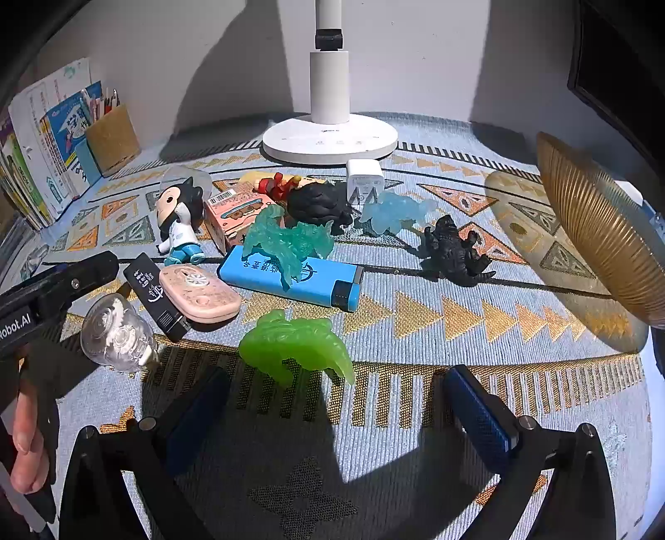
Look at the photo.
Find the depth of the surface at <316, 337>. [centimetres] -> Looks like 10.0 cm.
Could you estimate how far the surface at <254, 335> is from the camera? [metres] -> Around 0.103 m.
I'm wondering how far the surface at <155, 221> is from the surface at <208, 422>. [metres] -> I get 0.198 m.
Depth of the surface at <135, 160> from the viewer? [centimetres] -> Its depth is about 31.3 cm.
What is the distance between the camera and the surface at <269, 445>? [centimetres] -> Depth: 9.3 cm.
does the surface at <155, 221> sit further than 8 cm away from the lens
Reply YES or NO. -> YES
